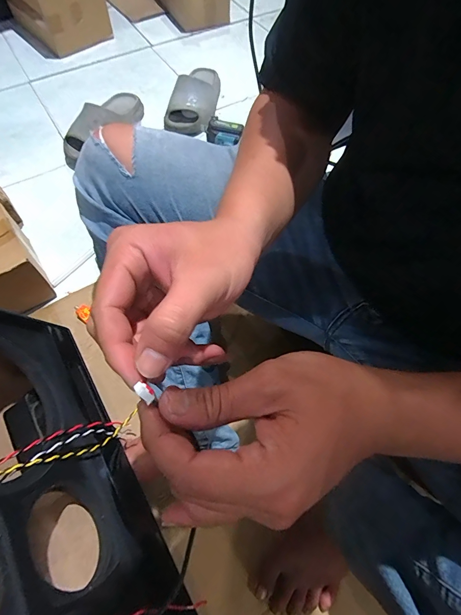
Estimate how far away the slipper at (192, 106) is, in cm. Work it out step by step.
Opposite edges: (202, 68), (184, 135)
Physical span parallel to the image plane ≈ 19.4 cm
Span in pixels = √((202 - 184)² + (135 - 68)²) = 69 px
Focal length ≈ 340 px
Distance = focal length · physical span / span in pixels = 340 · 19.4 / 69 = 95.6 cm
